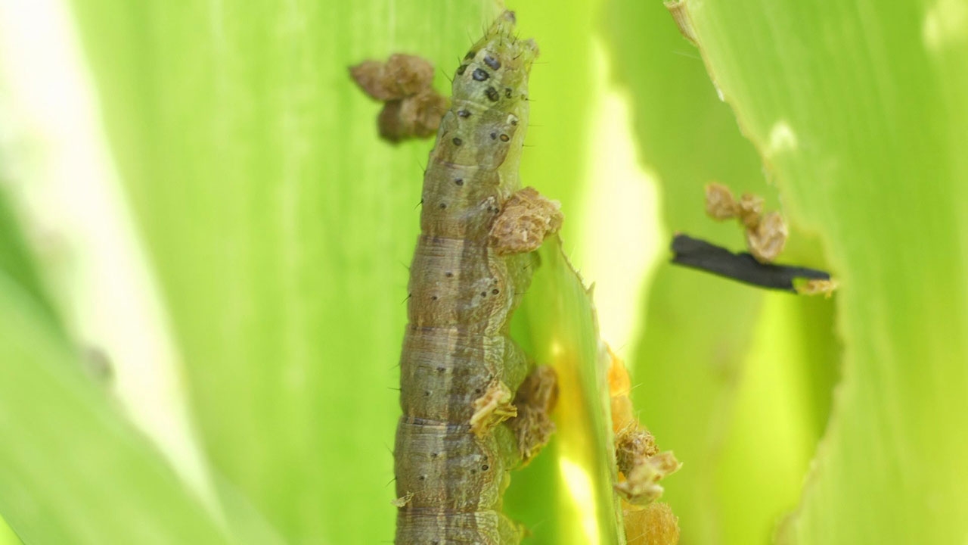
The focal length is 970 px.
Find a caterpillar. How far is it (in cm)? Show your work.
Position in the image: (472, 310)
Edges: (452, 539), (507, 12)
Apparent size = √((507 - 452)² + (539 - 12)²) = 530 px
True size ≈ 2.4 cm
Distance = focal length × true size / apparent size = 970 × 2.4 / 530 = 4.4 cm
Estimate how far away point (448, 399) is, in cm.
4.5
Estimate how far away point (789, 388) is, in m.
0.036
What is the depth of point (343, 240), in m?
0.037
